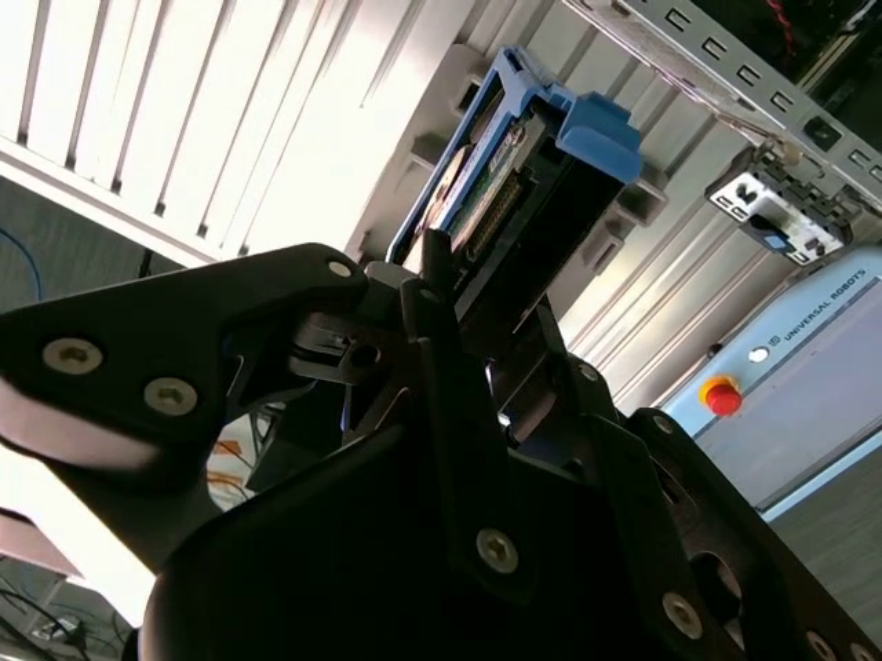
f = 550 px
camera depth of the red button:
49.1 cm
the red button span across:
3.2 cm
